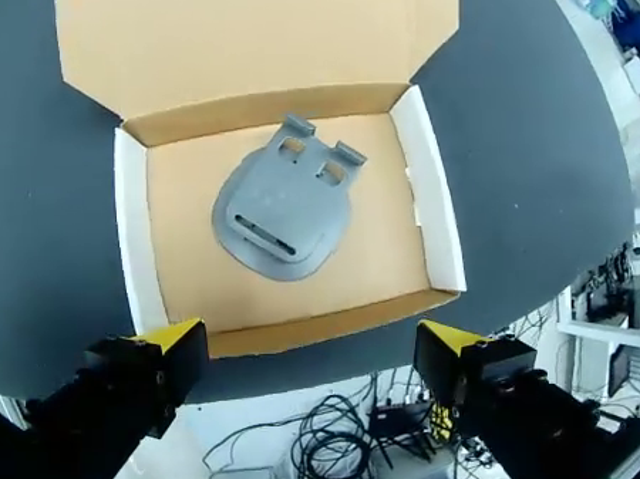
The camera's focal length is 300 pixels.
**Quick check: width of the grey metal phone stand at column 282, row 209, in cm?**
Probably around 8 cm.

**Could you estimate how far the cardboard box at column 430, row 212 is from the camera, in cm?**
Estimated at 19 cm.

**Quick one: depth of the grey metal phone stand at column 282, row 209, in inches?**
Depth: 7 in.

